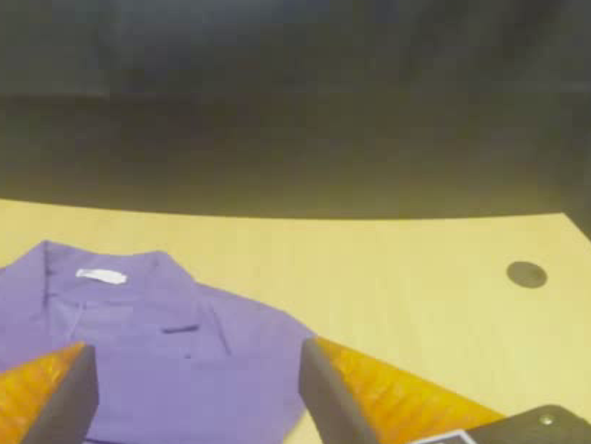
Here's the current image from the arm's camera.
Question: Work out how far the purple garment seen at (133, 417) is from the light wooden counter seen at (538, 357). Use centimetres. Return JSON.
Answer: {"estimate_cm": 34.7}

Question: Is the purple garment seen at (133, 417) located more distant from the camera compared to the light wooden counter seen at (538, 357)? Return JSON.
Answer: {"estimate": false}

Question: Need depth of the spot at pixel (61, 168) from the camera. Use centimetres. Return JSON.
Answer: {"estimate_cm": 56.5}

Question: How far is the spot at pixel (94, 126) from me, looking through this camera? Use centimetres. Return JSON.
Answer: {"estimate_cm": 52.9}

